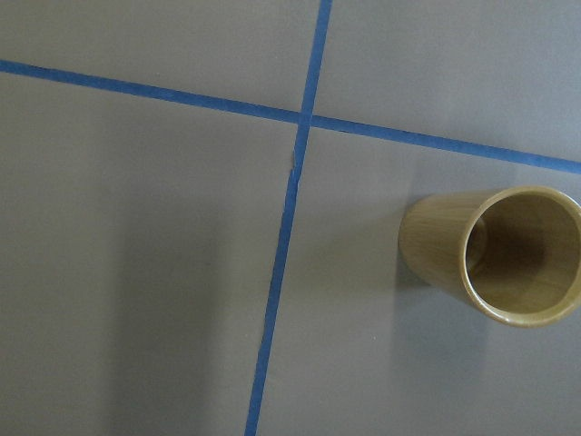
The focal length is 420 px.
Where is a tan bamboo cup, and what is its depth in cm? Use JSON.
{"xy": [508, 255], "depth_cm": 33.1}
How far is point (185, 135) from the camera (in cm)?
36.3
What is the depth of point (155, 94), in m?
0.361
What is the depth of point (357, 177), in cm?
36.8
